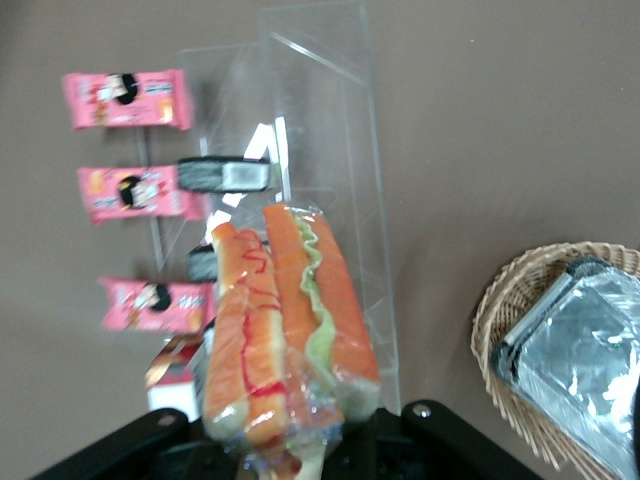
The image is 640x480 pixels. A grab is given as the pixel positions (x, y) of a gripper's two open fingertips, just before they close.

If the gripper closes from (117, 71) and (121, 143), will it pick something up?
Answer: Yes

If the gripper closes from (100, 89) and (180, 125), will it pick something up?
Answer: No

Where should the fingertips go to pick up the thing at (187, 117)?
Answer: [[138, 144], [142, 67]]

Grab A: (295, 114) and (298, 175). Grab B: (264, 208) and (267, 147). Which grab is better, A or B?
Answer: B

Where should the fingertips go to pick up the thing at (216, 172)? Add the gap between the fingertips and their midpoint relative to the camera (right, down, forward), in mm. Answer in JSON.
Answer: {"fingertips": [[233, 147], [234, 206]], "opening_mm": 50, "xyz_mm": [-77, -54, 328]}

